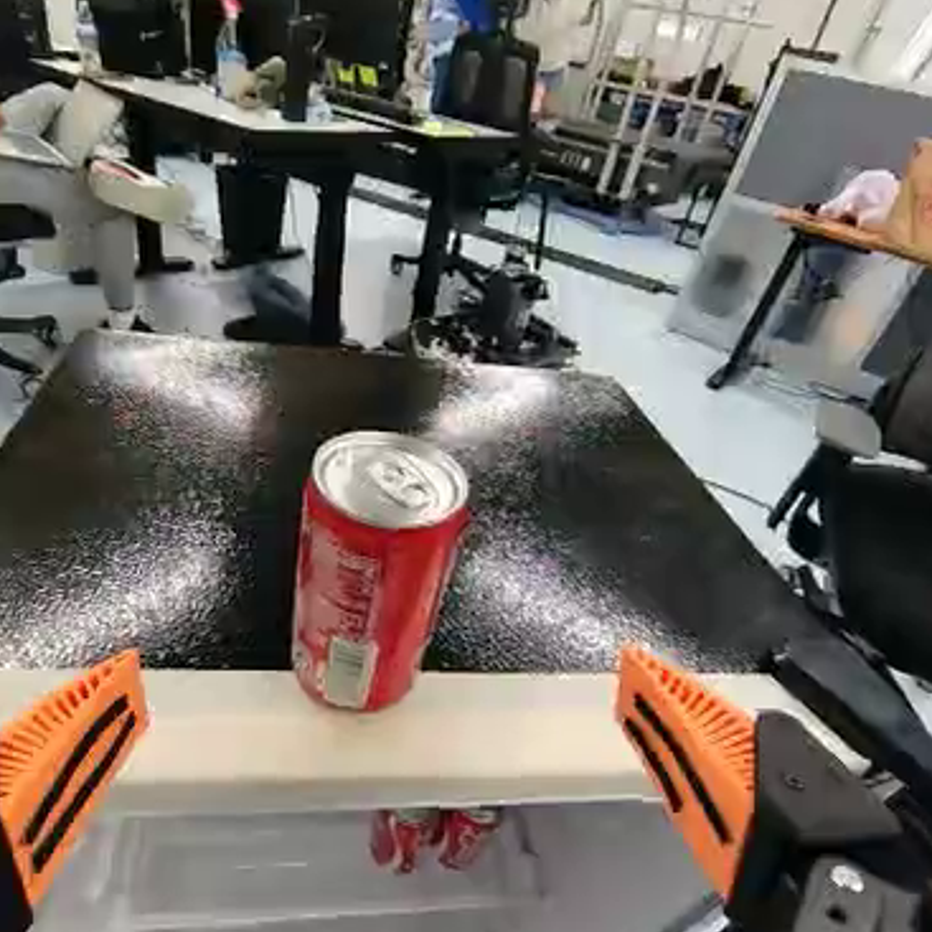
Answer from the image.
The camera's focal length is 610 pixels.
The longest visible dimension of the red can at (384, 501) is 107 mm.
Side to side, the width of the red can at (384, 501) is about 53 mm.
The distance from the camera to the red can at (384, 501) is 195 mm.
